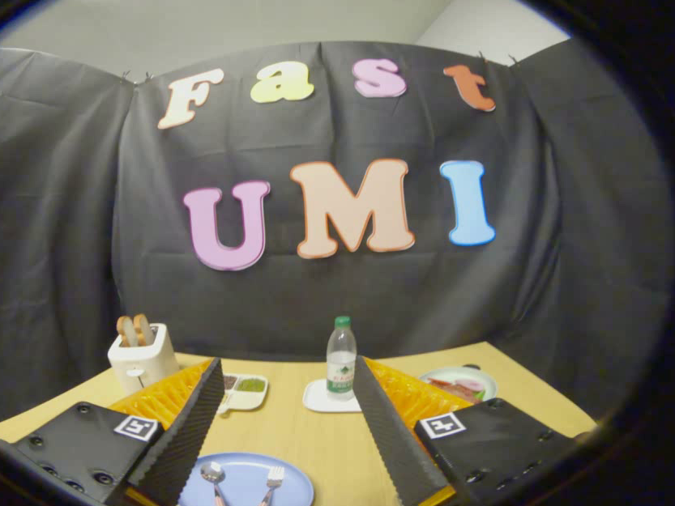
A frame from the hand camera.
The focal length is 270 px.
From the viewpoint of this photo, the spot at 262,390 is 50.0 cm away.
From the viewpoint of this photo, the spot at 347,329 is 48.8 cm away.
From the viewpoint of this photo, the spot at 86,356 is 54.6 cm away.
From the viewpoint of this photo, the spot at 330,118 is 68.0 cm away.
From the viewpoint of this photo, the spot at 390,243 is 70.6 cm away.
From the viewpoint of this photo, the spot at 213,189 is 68.9 cm away.
